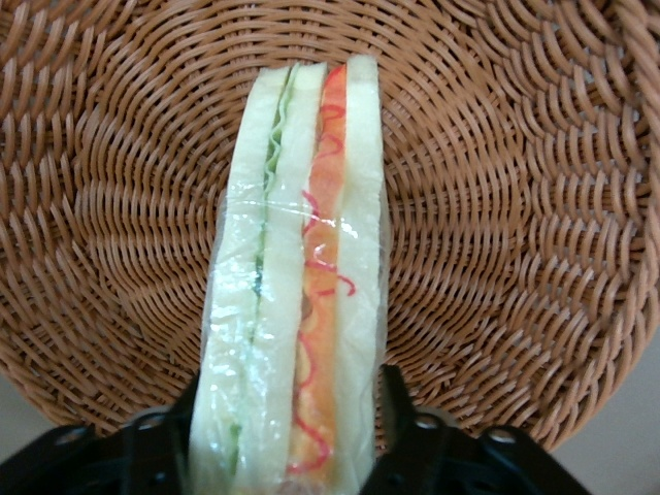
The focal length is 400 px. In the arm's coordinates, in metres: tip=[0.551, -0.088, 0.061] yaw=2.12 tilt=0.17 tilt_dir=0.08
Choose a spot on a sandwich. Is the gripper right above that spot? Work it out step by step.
Sandwich: at (293, 299)
Where the gripper would land: (316, 323)
Offset right in the image ~ 0.005 m (measured parallel to the ground, though from here the point appears left of the landing spot)
Offset up in the image ~ 0.053 m
Image right, in the arm's axes = (cos(yaw), sin(yaw)) = (cos(2.12), sin(2.12)) = (-0.522, 0.853)
Image up, in the arm's axes = (-sin(yaw), cos(yaw)) = (-0.853, -0.522)
Move = offset right * image right + offset up * image up = 0.005 * (-0.522, 0.853) + 0.053 * (-0.853, -0.522) = (-0.048, -0.023) m
Goal = tip + move = (0.551, -0.088) + (-0.048, -0.023) = (0.503, -0.111) m
Distance to move = sqrt((-0.048)**2 + (-0.023)**2) = 0.053 m
Lined up (within 0.02 m)? 0.053 >= 0.02, so no
